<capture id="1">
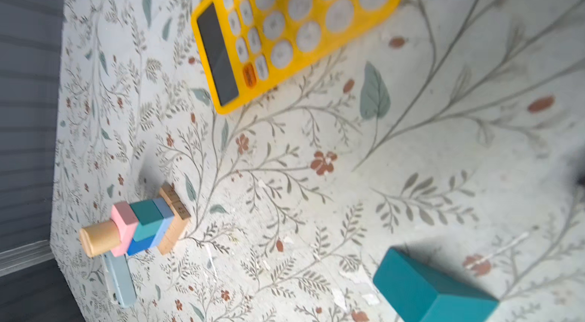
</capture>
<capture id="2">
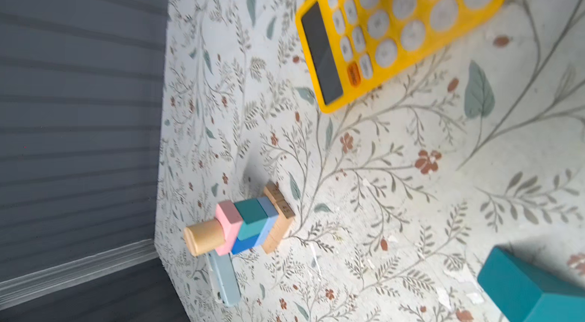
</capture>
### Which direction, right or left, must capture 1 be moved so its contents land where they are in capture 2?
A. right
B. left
A.

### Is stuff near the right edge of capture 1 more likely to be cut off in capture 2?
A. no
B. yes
B.

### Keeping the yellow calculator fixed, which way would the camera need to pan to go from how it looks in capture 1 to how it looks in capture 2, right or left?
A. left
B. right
A.

